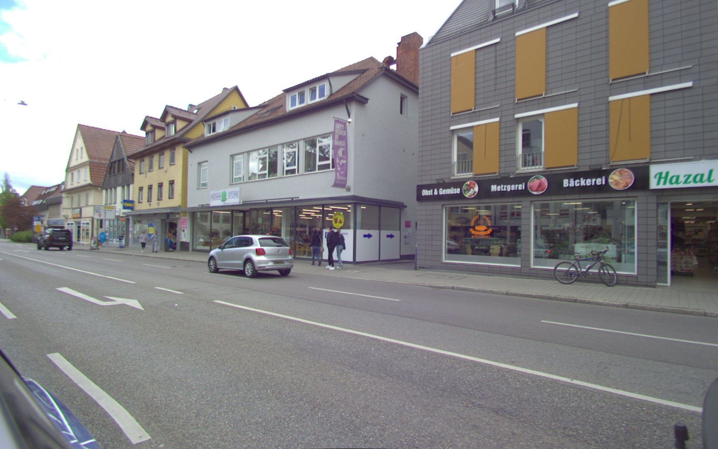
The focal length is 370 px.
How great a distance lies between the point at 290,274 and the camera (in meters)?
13.7

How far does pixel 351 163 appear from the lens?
1808 cm

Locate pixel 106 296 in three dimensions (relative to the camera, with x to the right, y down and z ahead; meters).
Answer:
(-5.41, 1.56, 8.18)

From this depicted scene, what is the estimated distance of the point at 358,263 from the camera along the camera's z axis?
1776cm

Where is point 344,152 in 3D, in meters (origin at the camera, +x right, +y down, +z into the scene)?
(-0.40, -3.29, 17.87)

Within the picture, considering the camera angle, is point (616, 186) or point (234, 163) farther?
point (234, 163)

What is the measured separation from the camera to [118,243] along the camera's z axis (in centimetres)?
3739

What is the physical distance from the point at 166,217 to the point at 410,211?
68.7 ft

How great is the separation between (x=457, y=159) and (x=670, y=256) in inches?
281

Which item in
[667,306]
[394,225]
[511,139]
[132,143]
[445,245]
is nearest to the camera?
[667,306]

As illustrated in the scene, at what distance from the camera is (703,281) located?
10.7m

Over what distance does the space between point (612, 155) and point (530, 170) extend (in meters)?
2.29

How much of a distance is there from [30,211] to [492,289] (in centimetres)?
9095

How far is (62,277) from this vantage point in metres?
11.8

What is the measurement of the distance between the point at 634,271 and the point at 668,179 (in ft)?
8.68

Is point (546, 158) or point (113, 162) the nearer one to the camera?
point (546, 158)

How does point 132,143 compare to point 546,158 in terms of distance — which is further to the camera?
point 132,143

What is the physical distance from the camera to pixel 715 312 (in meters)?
7.22

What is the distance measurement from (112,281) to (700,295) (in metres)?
15.3

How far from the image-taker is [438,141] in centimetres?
1487

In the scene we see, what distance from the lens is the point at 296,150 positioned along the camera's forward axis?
68.9ft

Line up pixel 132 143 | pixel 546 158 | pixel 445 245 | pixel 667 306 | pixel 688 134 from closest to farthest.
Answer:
pixel 667 306, pixel 688 134, pixel 546 158, pixel 445 245, pixel 132 143

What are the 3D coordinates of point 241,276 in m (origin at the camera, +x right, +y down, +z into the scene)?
(-3.74, 1.73, 12.44)
